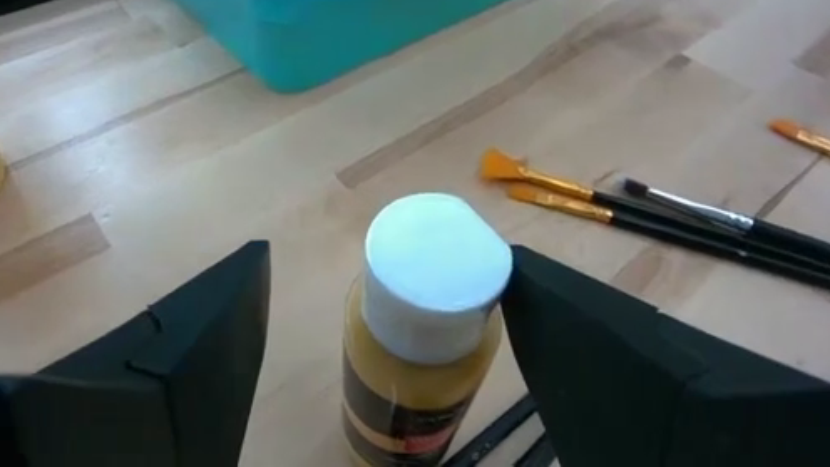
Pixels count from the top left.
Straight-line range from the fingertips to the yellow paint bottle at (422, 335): 0.6 inches.
